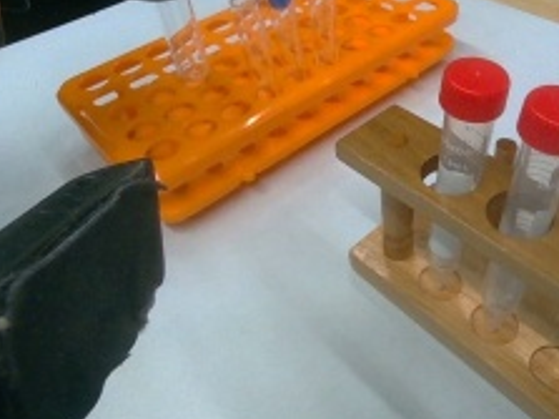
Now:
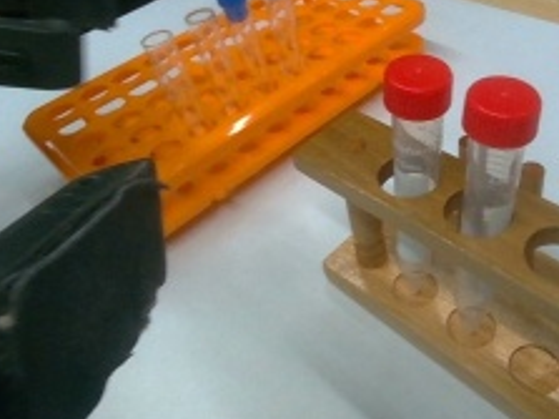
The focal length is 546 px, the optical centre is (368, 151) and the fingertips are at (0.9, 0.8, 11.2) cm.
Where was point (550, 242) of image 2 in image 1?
out of view
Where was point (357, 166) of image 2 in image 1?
[399, 161]
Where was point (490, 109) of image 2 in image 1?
[548, 116]
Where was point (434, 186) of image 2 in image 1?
[475, 186]
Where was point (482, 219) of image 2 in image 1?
[521, 221]
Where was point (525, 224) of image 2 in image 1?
out of view
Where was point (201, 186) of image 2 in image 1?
[231, 167]
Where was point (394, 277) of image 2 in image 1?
[420, 270]
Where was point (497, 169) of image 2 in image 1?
[541, 174]
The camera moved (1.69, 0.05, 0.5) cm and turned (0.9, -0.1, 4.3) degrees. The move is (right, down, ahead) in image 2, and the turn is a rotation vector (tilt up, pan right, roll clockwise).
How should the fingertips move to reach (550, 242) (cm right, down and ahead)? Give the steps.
Same point in image 1: out of view, so can't triangulate
Estimated depth ≈ 17.3 cm
Right of the camera = (x − centre x) × depth ÷ focal length = (550 − 368) × 17.3 ÷ 546 = 5.8 cm
Down from the camera = (y − centre y) × depth ÷ focal length = (242 − 151) × 17.3 ÷ 546 = 2.9 cm
Offset = (right, down, depth) − fingertips = (5.8, 2.9, 17.3) − (0.9, 0.8, 11.2) = (4.9, 2.1, 6.1) cm
Between the fingers? no
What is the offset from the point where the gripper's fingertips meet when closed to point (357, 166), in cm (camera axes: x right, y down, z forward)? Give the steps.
Same point in image 1: (399, 161)
Lens distortion: small
With the camera's turn undone = (399, 161) rotated by (-0.9, 0.1, -4.3) degrees = (401, 167)
Shift in x = 401 − 357 = 44 px
Pixels from centre = 401 − 368 = 33 px
Depth = (focal length × move right − pixels from centre × move ahead) ÷ shift = (546 × 1.69 − 33 × 0.5) ÷ 44 = (922.74 − 16.5) ÷ 44 = 906.24 ÷ 44 = 20.6 cm
Right of the camera = (x − centre x) × depth ÷ focal length = (357 − 368) × 20.6 ÷ 546 = -0.4 cm
Down from the camera = (y − centre y) × depth ÷ focal length = (166 − 151) × 20.6 ÷ 546 = 0.6 cm
Offset = (right, down, depth) − fingertips = (-0.4, 0.6, 20.6) − (0.9, 0.8, 11.2) = (-1.3, -0.2, 9.4) cm
Between the fingers? no
